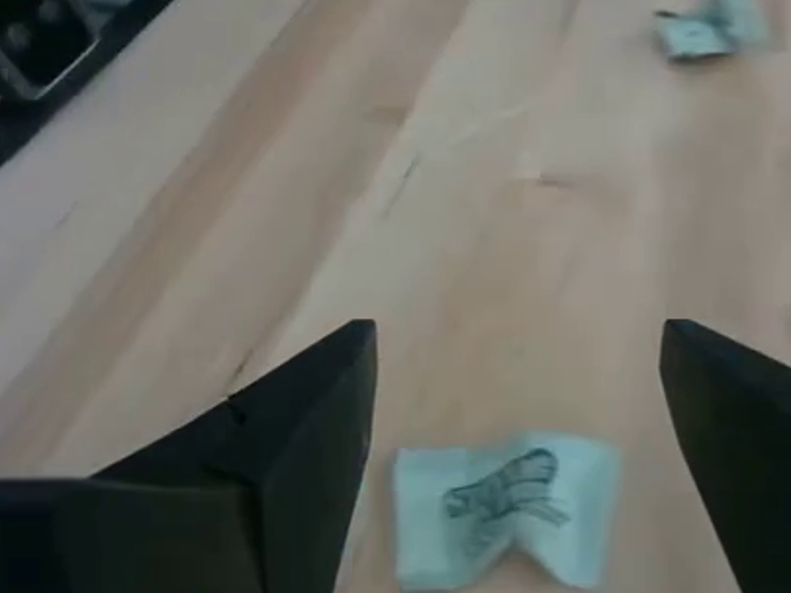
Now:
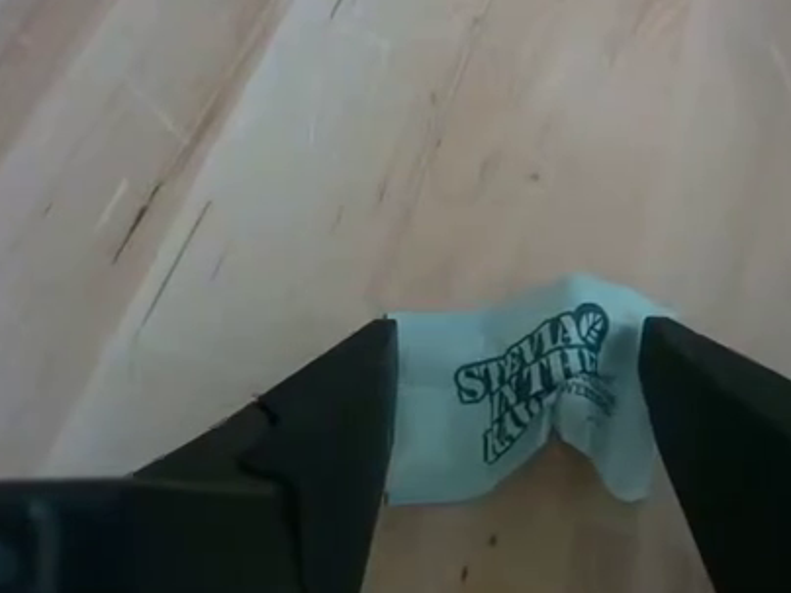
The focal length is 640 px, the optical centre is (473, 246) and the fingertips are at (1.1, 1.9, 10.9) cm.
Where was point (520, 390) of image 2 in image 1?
[492, 509]
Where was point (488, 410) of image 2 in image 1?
[468, 522]
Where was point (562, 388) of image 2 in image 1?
[521, 509]
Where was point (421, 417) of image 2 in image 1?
[417, 525]
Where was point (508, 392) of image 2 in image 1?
[482, 510]
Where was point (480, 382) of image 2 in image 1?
[463, 502]
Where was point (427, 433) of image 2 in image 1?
[422, 537]
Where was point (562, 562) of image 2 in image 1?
out of view
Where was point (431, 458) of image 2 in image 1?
[424, 557]
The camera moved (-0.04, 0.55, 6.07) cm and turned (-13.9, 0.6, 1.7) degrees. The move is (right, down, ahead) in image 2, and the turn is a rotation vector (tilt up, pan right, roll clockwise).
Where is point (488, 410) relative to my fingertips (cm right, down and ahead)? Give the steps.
Match in image 1: (468, 522)
Lens distortion: too large to triangulate
Depth ≈ 10.1 cm
Right of the camera = (x − centre x) × depth / focal length = (488 − 473) × 10.1 / 640 = 0.2 cm
Down from the camera = (y − centre y) × depth / focal length = (410 − 246) × 10.1 / 640 = 2.6 cm
From the fingertips = (right, down, depth) − fingertips = (0.2, 2.6, 10.1) − (1.1, 1.9, 10.9) = (-0.9, 0.7, -0.8) cm
If I closed now, would that point be between the fingertips? yes
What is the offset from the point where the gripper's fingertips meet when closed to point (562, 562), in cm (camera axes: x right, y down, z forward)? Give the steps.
Match in image 1: out of view, so can't triangulate
Depth ≈ 9.9 cm
Right of the camera = (x − centre x) × depth / focal length = (562 − 473) × 9.9 / 640 = 1.4 cm
Down from the camera = (y − centre y) × depth / focal length = (562 − 246) × 9.9 / 640 = 4.9 cm
From the fingertips = (right, down, depth) − fingertips = (1.4, 4.9, 9.9) − (1.1, 1.9, 10.9) = (0.3, 3.0, -1.0) cm
If I closed now, would that point be between the fingertips? no
